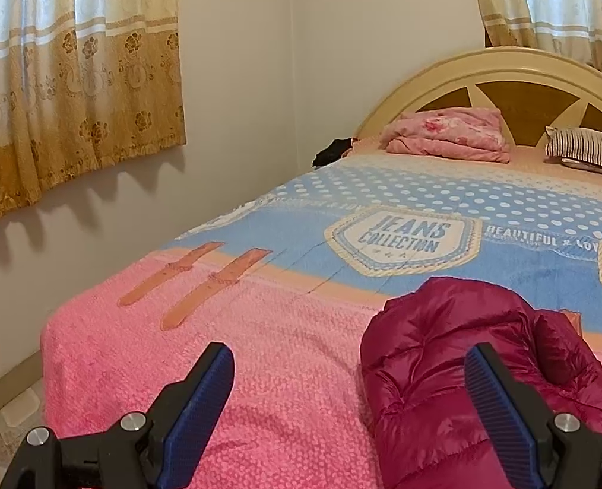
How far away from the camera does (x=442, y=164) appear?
129.8 centimetres

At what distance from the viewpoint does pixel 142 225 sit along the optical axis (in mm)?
1574

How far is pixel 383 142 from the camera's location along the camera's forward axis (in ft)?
5.24

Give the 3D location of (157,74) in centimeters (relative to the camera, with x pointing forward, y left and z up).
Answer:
(138.4, 64.5, 73.1)

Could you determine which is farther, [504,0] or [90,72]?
[504,0]

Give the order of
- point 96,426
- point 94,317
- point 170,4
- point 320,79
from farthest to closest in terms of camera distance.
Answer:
point 320,79, point 170,4, point 94,317, point 96,426

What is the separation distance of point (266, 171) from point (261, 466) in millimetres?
2060

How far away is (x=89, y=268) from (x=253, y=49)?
4.757 ft

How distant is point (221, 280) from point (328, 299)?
197mm

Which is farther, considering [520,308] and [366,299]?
[366,299]

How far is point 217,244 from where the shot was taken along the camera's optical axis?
76.7 cm

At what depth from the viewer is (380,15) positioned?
179.0 cm

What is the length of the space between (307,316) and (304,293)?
6.3 cm

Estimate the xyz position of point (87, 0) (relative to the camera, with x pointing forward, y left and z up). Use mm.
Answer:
(992, 857, 920)

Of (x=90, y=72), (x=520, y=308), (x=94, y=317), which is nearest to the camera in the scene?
(x=520, y=308)

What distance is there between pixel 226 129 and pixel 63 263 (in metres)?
1.09

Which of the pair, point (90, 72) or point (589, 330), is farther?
point (90, 72)

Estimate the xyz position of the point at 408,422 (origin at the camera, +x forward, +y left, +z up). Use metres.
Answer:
(0.265, -0.085, -0.146)

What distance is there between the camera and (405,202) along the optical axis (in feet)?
3.04

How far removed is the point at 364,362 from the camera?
0.36 metres

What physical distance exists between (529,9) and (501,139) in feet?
2.73

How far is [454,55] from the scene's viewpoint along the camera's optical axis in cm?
163.4

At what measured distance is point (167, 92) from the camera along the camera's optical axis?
4.763ft
